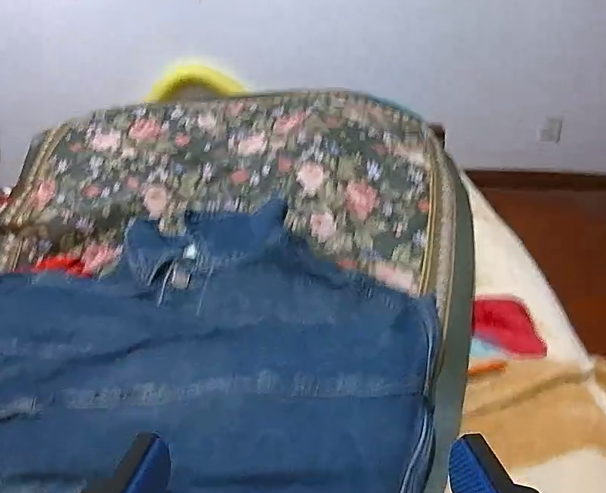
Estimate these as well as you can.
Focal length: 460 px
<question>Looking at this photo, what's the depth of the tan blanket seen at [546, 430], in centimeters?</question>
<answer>29.9</answer>
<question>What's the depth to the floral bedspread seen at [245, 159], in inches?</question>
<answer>26.7</answer>
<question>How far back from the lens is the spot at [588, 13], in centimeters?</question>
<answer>123.5</answer>
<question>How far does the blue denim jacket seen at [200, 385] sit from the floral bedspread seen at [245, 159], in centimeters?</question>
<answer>40.9</answer>
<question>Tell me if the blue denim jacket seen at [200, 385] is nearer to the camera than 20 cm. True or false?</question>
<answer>false</answer>
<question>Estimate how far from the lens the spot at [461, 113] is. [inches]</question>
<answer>59.7</answer>
